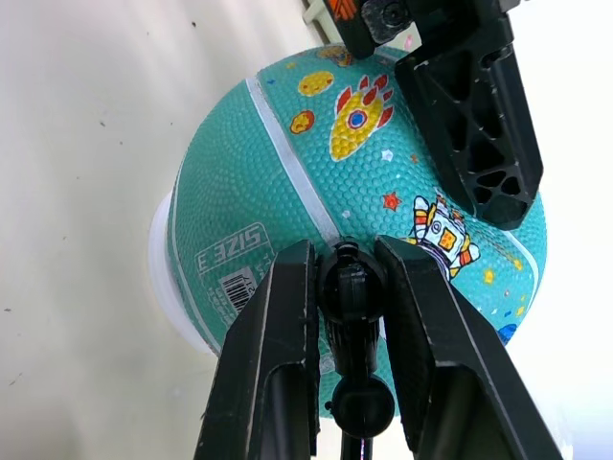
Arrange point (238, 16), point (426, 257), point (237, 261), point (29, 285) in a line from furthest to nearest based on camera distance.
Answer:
1. point (238, 16)
2. point (29, 285)
3. point (237, 261)
4. point (426, 257)

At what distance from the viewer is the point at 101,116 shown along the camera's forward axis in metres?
0.183

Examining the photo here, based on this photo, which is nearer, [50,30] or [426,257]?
[426,257]

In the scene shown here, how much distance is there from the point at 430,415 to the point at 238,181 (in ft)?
0.265

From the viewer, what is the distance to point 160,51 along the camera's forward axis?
22.9 cm

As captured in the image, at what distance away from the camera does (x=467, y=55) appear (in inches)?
3.65

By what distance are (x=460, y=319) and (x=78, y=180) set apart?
0.549 feet

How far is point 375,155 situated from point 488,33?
41mm

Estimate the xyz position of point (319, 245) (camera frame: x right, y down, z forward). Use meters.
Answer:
(0.004, 0.005, 0.105)

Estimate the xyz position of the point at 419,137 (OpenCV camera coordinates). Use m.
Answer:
(0.034, -0.027, 0.114)

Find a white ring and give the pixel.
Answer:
(161, 271)

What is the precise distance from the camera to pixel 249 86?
0.135 metres

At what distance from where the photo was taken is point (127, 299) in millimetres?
170

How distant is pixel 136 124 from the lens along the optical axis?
0.199 m

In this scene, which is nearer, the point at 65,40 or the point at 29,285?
the point at 29,285

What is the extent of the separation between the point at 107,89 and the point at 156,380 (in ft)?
0.484

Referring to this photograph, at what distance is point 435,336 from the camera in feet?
0.203

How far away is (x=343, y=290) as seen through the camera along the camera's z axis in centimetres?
8.5
